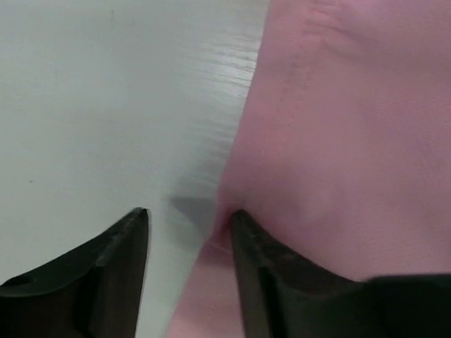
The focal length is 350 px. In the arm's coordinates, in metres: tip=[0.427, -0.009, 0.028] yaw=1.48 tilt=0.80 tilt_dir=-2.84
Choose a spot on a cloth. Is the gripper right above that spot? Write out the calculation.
Cloth: at (358, 160)
Going straight down, the gripper lands at: (197, 211)
Offset right in the picture ≈ 0.065 m
Offset up in the picture ≈ 0.026 m
Picture right, in the arm's axes = (cos(yaw), sin(yaw)) = (cos(1.48), sin(1.48)) = (0.091, 0.996)
Picture up, in the arm's axes = (-sin(yaw), cos(yaw)) = (-0.996, 0.091)
Move = offset right × picture right + offset up × picture up = 0.065 × (0.091, 0.996) + 0.026 × (-0.996, 0.091) = (-0.020, 0.067) m
Target = tip + move = (0.427, -0.009) + (-0.020, 0.067) = (0.407, 0.058) m
Distance to move = √((-0.020)² + 0.067²) = 0.070 m
Lined up (within 0.02 m)? 0.070 ≥ 0.02, so no
